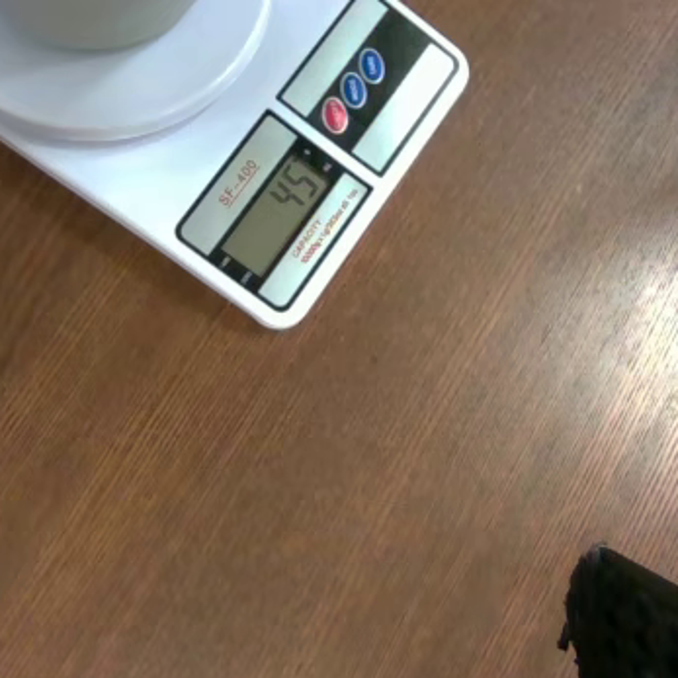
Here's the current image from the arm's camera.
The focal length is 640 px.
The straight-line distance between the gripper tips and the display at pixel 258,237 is 7.3 in.
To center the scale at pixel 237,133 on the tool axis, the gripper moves 0.8 in left and 1.5 in up.
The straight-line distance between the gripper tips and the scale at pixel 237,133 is 8.3 in.
